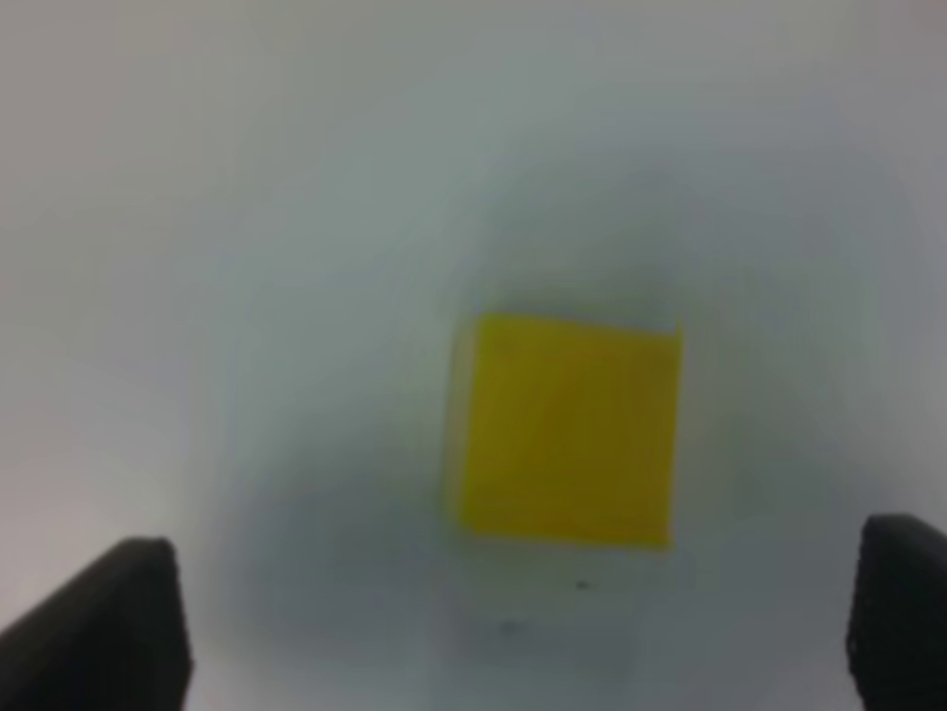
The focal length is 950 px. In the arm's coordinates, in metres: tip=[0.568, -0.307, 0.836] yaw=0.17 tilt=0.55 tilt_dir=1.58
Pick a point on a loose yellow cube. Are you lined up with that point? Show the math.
Loose yellow cube: pixel (566, 428)
Spot straight below the gripper: (454, 540)
Error right in the picture ~ 0.017 m
Error up in the picture ~ 0.021 m
Picture right, in the arm's axes = (cos(yaw), sin(yaw)) = (cos(0.17), sin(0.17)) = (0.986, 0.169)
Picture up, in the arm's axes = (-sin(yaw), cos(yaw)) = (-0.169, 0.986)
Move = error right * picture right + error up * picture up = 0.017 * (0.986, 0.169) + 0.021 * (-0.169, 0.986) = (0.013, 0.024) m
Target = tip + move = (0.568, -0.307) + (0.013, 0.024) = (0.581, -0.283) m
Length of the move = sqrt(0.013**2 + 0.024**2) = 0.027 m
Lined up (within 0.02 m)? 0.027 >= 0.02, so no
